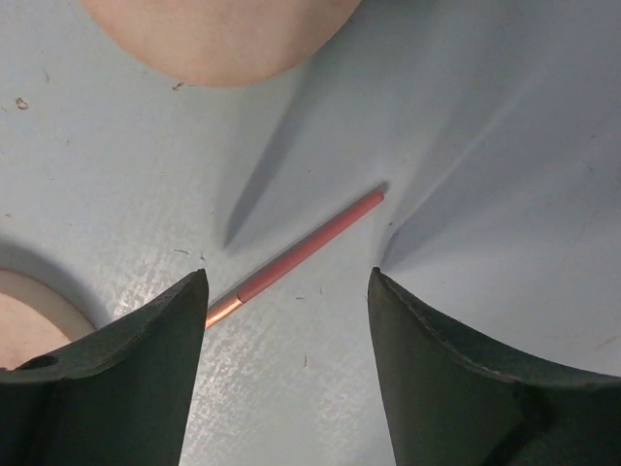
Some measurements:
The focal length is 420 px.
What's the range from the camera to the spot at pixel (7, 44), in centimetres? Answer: 12.6 centimetres
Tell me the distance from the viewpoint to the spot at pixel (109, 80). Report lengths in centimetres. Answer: 12.9 centimetres
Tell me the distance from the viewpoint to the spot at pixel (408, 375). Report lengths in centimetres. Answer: 10.0 centimetres
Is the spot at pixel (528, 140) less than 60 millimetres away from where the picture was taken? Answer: no
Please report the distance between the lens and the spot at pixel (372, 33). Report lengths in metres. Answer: 0.118 metres
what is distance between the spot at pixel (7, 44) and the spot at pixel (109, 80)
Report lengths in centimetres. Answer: 3.4 centimetres
